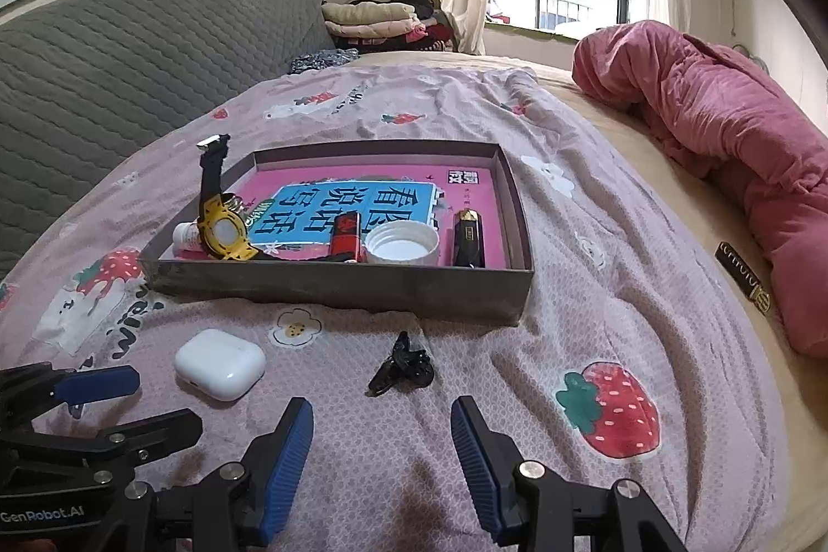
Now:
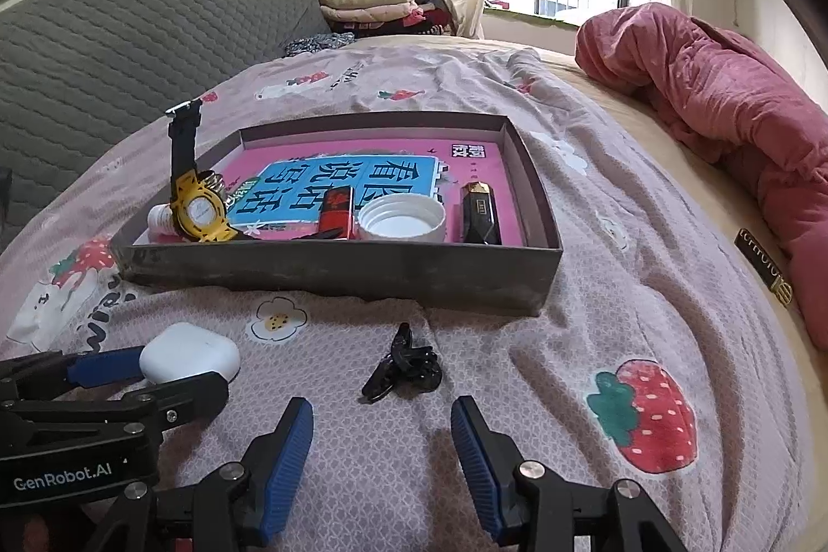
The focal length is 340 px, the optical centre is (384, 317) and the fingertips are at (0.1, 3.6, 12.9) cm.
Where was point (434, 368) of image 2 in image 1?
[427, 368]
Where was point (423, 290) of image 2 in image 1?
[420, 304]
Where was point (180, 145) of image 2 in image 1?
[209, 174]
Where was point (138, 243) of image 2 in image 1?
[164, 258]
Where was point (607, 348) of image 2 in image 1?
[575, 352]
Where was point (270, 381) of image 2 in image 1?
[293, 378]
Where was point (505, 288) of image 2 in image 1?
[488, 303]
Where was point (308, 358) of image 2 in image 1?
[323, 360]
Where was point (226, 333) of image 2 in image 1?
[251, 339]
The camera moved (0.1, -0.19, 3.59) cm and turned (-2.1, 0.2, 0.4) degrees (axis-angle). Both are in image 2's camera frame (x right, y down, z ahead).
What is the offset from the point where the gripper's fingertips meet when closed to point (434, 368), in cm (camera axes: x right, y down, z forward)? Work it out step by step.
In image 1: (427, 368)
Lens distortion: small
Corrected for the turn = (427, 368) rotated by (2.1, -0.2, -0.4) degrees = (426, 355)
Parallax in y = 355 - 368 = -13 px
Pixels from centre = 355 - 317 = 38 px
Depth = (focal length · move down - pixels from centre · move ahead) / parallax = (340 · (-0.19) - 38 · 3.59) / (-13) = (-64.6 - 136.42) / (-13) = -201.02 / (-13) = 15.5 cm
Right of the camera = (x - centre x) · depth / focal length = (434 - 384) · 15.5 / 340 = 2.3 cm
Down from the camera = (y - centre y) · depth / focal length = (368 - 317) · 15.5 / 340 = 2.3 cm
Offset = (right, down, depth) - fingertips = (2.3, 2.3, 15.5) - (0.1, 3.6, 12.9) = (2.2, -1.3, 2.6) cm
Would closing now pinch that exact spot? no
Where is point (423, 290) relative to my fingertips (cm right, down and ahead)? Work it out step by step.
In image 1: (420, 304)
Lens distortion: small
Corrected for the turn = (420, 304) rotated by (2.1, -0.2, -0.4) degrees = (419, 291)
Parallax in x = 419 - 423 = -4 px, too small to triangulate
Depth ≈ 16.9 cm
Right of the camera = (x - centre x) · depth / focal length = (423 - 384) · 16.9 / 340 = 1.9 cm
Down from the camera = (y - centre y) · depth / focal length = (290 - 317) · 16.9 / 340 = -1.3 cm
Offset = (right, down, depth) - fingertips = (1.9, -1.3, 16.9) - (0.1, 3.6, 12.9) = (1.8, -4.9, 4.0) cm
Would closing now pinch that exact spot? no
